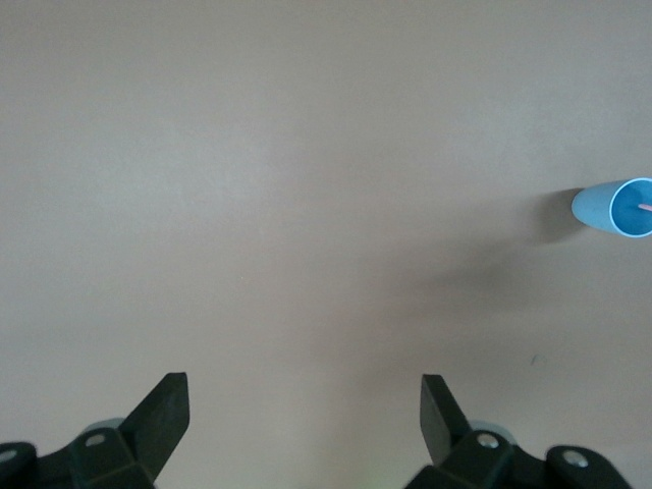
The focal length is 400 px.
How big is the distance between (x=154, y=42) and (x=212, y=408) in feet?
1.916

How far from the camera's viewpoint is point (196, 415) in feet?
2.174

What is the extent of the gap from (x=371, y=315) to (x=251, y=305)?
0.194 m

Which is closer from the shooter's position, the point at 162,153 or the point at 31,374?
the point at 162,153

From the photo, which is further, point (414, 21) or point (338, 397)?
point (338, 397)

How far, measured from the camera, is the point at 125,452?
0.354 feet

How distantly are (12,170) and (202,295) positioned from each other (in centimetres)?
35.0

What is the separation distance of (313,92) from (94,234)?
1.345ft

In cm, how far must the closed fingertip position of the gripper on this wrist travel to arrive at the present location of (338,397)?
52.8

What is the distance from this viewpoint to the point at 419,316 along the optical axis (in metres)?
0.638

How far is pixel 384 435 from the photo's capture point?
0.666 m

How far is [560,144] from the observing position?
0.600m

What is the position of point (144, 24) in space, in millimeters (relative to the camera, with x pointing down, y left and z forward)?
(-332, 274, 580)

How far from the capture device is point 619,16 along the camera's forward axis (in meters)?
0.575

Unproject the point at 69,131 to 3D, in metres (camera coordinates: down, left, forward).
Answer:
(-0.180, 0.398, 0.601)

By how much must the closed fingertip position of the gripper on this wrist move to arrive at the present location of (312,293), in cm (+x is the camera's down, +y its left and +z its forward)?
(1.0, 1.7, 46.9)

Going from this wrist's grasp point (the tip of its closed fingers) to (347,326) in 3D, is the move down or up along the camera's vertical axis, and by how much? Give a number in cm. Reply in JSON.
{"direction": "down", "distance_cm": 6.3}

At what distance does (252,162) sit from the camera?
60.6 cm

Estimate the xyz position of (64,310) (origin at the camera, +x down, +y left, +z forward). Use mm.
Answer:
(100, 432, 639)

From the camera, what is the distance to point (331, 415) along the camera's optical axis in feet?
2.170

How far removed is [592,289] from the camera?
63.1 centimetres

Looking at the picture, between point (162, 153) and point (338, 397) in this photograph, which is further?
point (338, 397)

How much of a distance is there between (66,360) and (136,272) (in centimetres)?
19.5

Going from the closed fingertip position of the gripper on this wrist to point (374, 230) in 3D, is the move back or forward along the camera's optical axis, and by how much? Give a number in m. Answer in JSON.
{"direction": "forward", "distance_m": 0.455}

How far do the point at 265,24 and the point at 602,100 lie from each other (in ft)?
1.702
